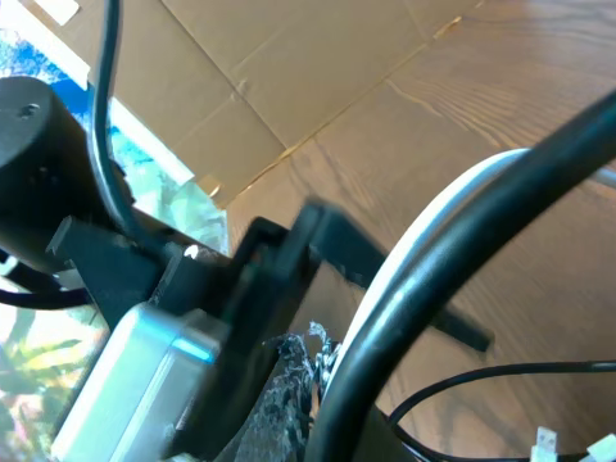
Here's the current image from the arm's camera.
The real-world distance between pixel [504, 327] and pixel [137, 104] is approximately 79.5 cm.
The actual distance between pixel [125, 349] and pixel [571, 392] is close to 32.4 cm.
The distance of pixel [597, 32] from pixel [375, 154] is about 34.8 cm.
